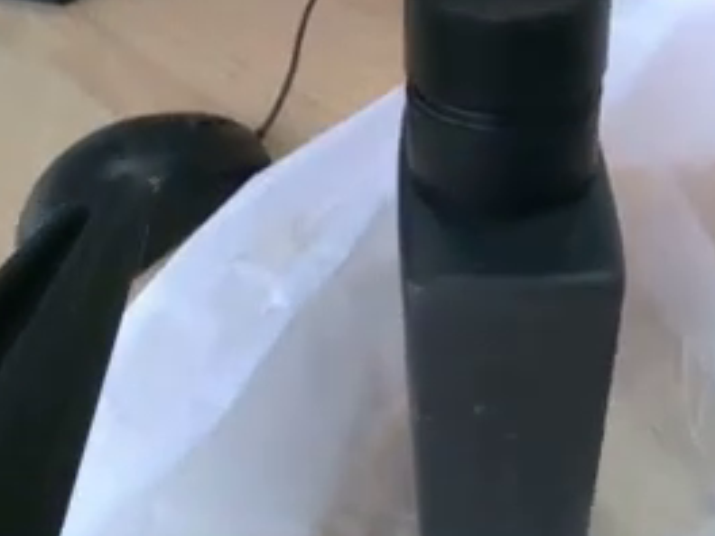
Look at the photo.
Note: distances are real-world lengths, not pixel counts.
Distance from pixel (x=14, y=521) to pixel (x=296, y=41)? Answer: Somewhere around 34.9cm.
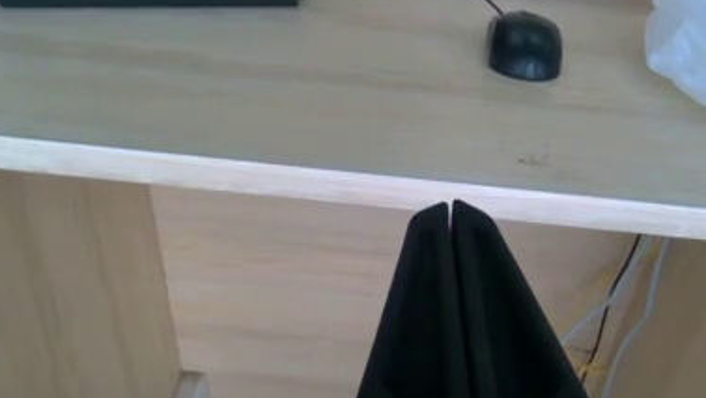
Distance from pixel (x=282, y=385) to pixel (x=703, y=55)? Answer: Somewhere around 93.5cm.
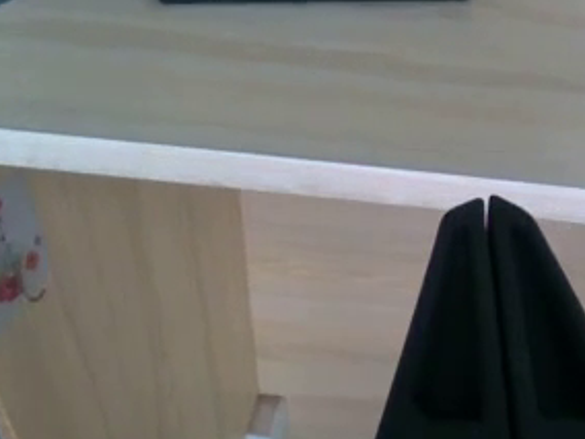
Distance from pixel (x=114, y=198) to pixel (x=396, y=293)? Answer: Somewhere around 48.4cm.
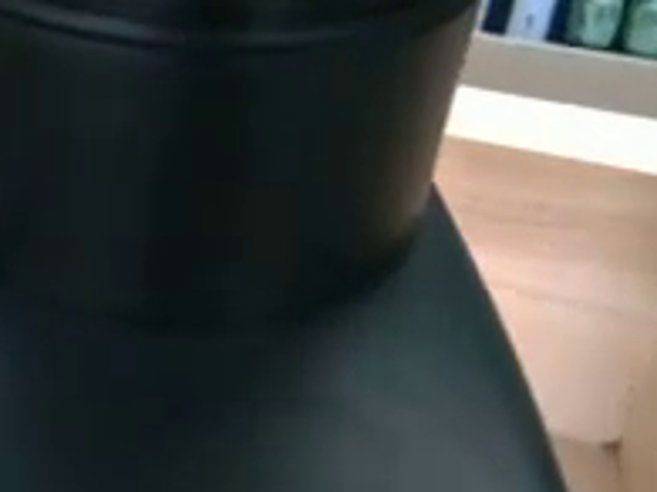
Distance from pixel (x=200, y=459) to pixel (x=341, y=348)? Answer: Somewhere around 1.3cm.
